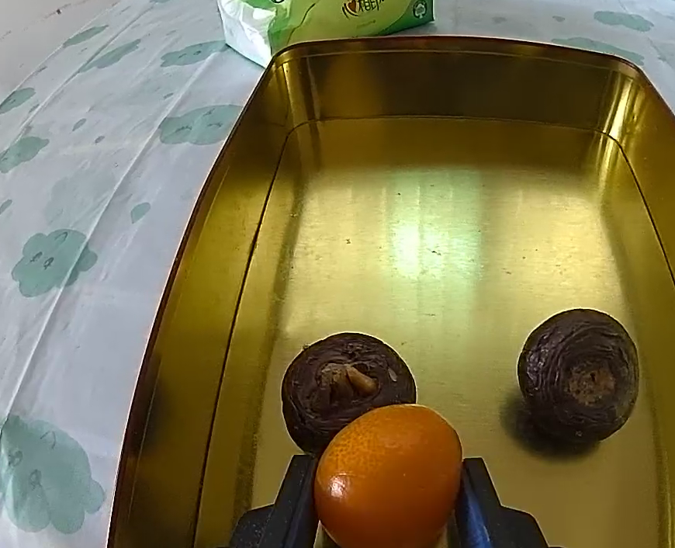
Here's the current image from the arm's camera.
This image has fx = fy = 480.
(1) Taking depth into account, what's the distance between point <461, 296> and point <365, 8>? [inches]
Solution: It's about 8.8 inches.
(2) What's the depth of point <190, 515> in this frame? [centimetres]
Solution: Looks like 12.6 centimetres.
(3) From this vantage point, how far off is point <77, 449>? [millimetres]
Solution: Its depth is about 155 millimetres.
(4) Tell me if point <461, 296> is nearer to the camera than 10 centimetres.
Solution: No
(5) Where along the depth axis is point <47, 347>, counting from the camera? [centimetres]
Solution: I'd estimate 18.7 centimetres.
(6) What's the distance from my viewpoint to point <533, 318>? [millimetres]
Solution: Close to 162 millimetres.
